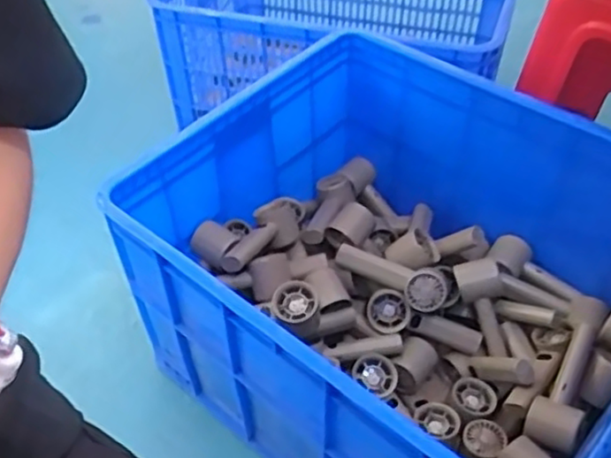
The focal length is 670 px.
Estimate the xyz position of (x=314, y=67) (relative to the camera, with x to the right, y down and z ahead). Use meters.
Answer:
(0.011, -0.229, 0.971)

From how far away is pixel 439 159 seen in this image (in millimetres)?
1019

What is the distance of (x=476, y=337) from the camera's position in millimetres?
908

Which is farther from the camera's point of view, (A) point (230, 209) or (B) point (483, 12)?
(B) point (483, 12)

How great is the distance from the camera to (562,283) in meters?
0.96

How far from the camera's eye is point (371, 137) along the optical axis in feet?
3.48

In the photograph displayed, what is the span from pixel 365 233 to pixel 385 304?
0.12 meters

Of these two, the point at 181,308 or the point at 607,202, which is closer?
the point at 181,308

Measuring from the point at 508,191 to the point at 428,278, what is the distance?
20.1cm

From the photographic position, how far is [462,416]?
0.86 metres

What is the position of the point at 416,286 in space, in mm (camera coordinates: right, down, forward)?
(145, 77, 891)

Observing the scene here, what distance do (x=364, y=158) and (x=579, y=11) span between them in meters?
0.36

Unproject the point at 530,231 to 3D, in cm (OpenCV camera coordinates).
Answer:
(32.2, 0.5, 99.1)

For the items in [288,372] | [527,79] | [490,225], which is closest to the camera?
[288,372]

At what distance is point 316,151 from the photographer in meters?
1.05

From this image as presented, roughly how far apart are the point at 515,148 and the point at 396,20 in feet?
1.92

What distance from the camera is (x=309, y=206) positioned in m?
1.08

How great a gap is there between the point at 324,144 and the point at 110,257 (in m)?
0.37

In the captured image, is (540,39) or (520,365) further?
(540,39)

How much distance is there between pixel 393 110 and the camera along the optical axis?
3.297 feet

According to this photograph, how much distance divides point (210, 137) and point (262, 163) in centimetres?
12.7

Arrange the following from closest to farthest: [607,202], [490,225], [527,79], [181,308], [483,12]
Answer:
1. [181,308]
2. [607,202]
3. [490,225]
4. [527,79]
5. [483,12]

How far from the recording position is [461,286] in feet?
3.00
